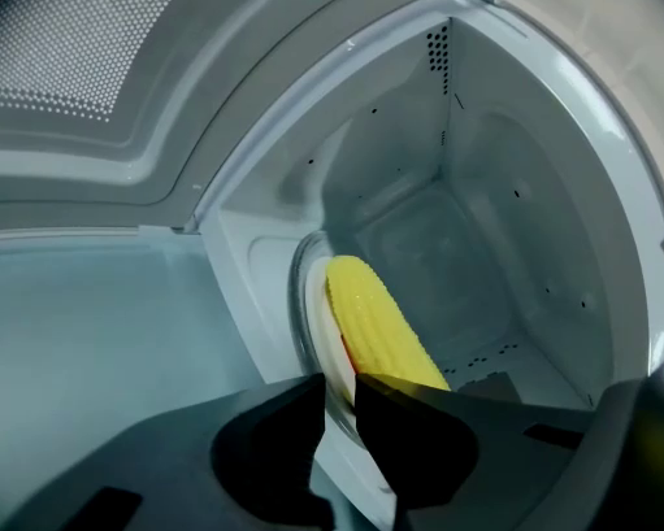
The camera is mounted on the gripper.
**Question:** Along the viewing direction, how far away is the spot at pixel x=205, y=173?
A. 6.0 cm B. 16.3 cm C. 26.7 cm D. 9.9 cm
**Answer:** D

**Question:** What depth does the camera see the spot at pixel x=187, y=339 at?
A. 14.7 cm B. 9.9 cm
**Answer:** B

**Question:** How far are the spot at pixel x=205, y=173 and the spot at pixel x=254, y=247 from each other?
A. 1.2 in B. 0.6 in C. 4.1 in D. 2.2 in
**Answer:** D

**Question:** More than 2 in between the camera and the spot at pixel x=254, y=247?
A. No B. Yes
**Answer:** B

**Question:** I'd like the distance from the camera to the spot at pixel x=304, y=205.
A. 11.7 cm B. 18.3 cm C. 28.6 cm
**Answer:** B

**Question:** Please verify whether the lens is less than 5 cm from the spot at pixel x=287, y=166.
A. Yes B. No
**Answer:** B

